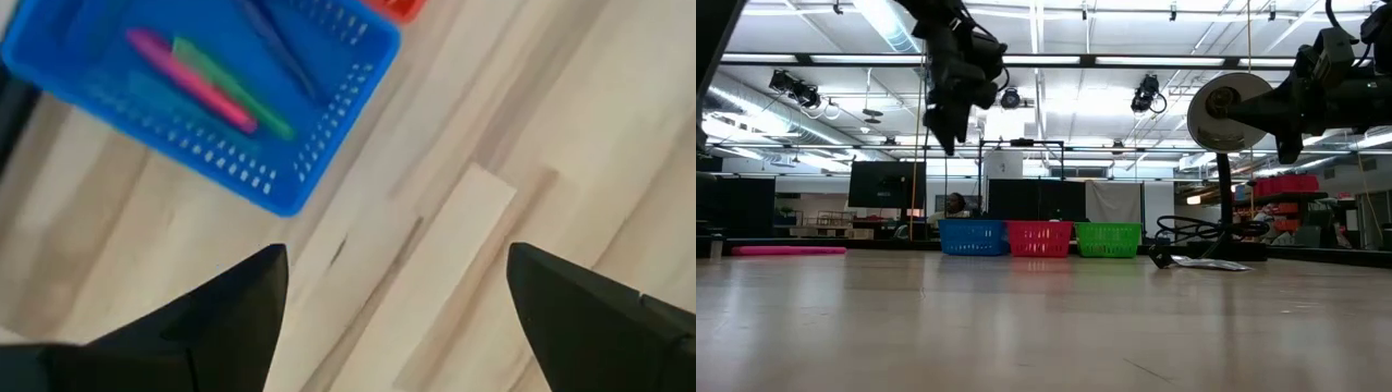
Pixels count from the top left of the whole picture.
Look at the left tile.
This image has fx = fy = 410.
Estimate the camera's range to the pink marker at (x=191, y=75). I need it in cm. 23.8 cm
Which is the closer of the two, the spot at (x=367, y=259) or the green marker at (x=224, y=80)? the green marker at (x=224, y=80)
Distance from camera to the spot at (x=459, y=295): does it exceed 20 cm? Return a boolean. true
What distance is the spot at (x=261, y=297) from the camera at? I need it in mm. 85 mm
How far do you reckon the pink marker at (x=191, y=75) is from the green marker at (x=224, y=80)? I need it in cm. 1.8 cm
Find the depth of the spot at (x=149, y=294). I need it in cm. 27.8 cm
